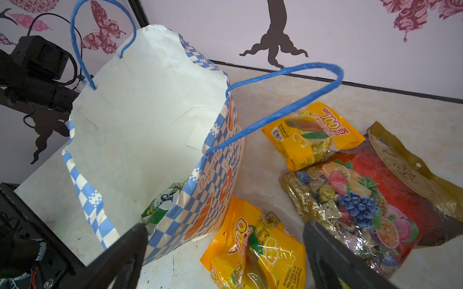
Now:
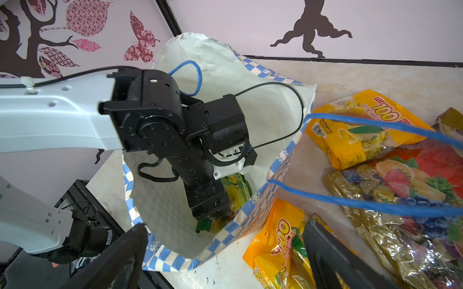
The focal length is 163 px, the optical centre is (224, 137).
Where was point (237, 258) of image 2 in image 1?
[194, 262]
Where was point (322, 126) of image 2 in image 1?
[280, 131]
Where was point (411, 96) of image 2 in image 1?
[350, 111]
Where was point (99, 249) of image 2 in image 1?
[23, 267]
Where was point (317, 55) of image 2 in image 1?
[279, 69]
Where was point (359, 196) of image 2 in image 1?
[309, 194]
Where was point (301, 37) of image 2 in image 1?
[266, 50]
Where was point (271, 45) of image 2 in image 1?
[240, 54]
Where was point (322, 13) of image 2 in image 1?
[284, 31]
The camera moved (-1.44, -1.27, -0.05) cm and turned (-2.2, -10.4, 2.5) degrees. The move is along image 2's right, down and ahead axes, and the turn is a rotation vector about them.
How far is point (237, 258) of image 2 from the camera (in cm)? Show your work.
Match in image 1: (194, 262)
Lens distortion: small, but non-square pixels can throw off triangulation
Depth by eye ≈ 33.2 cm
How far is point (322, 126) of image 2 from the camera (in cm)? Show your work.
Match in image 1: (280, 131)
Lens distortion: small
Corrected for the turn = (280, 131) rotated by (2.2, 10.4, -2.5) degrees = (315, 121)
Parallax in x = 315 − 322 = -7 px, too small to triangulate
Depth by eye ≈ 34.5 cm
